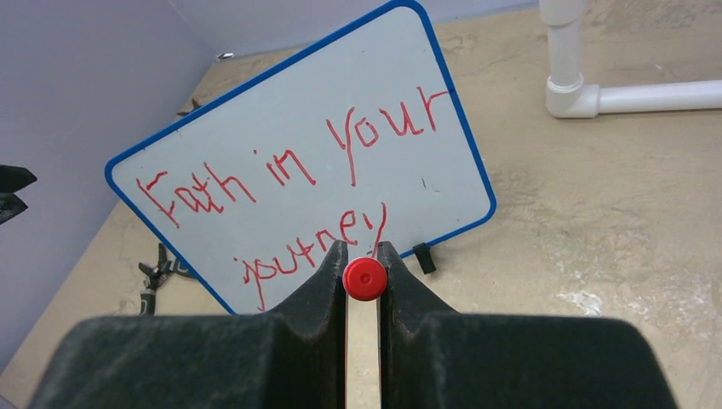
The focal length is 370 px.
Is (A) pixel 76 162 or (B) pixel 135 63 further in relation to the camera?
(B) pixel 135 63

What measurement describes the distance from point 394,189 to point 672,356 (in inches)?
9.57

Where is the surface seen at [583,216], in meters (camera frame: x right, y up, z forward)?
(0.200, -0.006, 0.341)

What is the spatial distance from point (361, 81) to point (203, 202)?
6.87 inches

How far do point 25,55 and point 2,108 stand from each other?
0.093 metres

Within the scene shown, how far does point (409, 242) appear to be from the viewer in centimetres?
36.1

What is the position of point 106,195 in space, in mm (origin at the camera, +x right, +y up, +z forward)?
(-485, 27, 679)

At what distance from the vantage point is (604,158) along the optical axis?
1.191 feet

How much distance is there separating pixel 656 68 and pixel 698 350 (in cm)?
29.3

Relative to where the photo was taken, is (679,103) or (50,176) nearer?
(679,103)

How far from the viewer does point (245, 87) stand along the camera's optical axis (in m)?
0.284

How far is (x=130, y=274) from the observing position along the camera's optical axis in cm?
55.7

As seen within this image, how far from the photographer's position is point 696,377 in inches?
10.05

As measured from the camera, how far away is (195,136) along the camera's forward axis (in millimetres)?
300

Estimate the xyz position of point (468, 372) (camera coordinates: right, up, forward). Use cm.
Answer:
(0.8, -1.4, 3.1)

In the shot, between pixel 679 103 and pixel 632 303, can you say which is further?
pixel 679 103

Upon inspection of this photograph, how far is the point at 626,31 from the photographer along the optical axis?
43.3cm

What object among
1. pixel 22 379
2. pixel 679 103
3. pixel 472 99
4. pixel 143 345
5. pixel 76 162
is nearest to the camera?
pixel 143 345

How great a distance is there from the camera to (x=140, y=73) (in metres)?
0.725

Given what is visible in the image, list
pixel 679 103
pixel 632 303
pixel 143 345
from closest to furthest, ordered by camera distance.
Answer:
pixel 143 345
pixel 632 303
pixel 679 103

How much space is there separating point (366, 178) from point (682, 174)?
0.283 metres

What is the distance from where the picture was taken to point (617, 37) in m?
0.434

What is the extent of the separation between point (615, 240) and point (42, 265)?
0.809m
